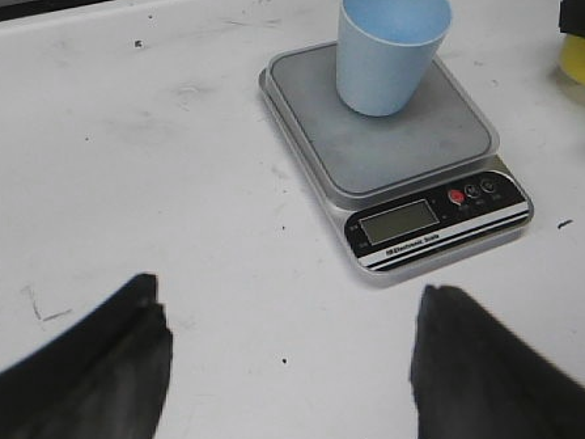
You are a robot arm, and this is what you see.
Query: How far ahead, along the approach direction, is the scale at [414, 185] from the gripper fingers, in centimetres? Reply in plain English.
Result: 32.8 centimetres more.
Query: Distance and direction, both horizontal and vertical, from the gripper's aim to the cup at [393, 15], in centimetres? Reply in plain English.
Result: Move the gripper 6.8 centimetres right and 2.0 centimetres up.
Query: does the gripper need to shift left to line up with the scale at [414, 185]
Result: no
